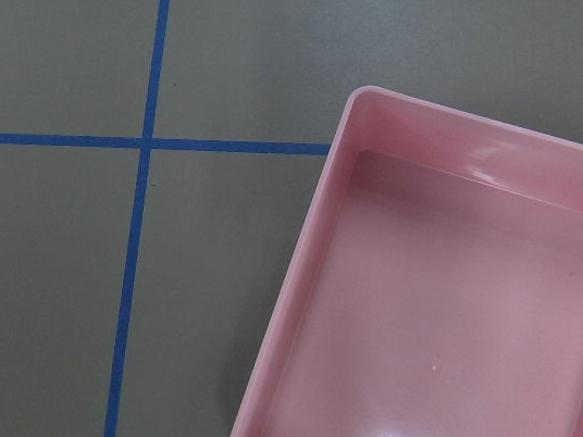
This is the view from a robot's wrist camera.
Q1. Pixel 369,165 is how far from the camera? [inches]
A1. 16.7 inches from the camera.

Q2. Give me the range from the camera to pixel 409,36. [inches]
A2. Around 17.5 inches.

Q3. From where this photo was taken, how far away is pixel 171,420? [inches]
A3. Its depth is about 16.3 inches.

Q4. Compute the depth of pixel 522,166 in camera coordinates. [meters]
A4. Roughly 0.367 meters from the viewpoint.

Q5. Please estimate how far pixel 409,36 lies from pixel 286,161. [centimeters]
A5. 15.5 centimeters

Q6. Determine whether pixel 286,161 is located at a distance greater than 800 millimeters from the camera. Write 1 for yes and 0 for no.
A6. 0

